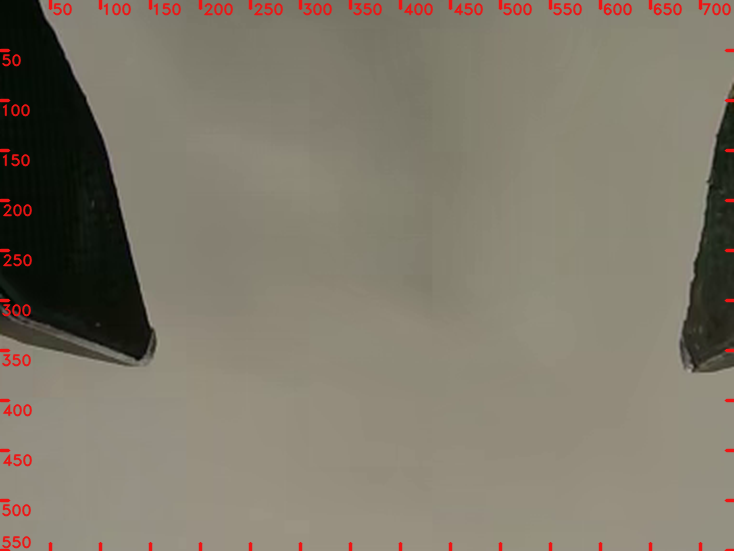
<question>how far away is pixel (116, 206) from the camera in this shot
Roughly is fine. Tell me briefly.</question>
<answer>The z-distance from the camera to pixel (116, 206) is 9 centimeters.</answer>
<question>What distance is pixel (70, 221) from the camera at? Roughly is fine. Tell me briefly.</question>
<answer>Pixel (70, 221) has a depth from the camera of 8 centimeters.</answer>
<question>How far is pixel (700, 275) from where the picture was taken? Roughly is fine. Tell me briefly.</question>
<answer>Pixel (700, 275) lies at roughly 9 centimeters from the camera.</answer>
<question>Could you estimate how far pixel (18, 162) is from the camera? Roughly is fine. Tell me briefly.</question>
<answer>Pixel (18, 162) appears at a camera distance of 7 centimeters.</answer>
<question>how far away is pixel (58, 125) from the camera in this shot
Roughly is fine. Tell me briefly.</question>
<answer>Pixel (58, 125) is at a depth of 8 centimeters.</answer>
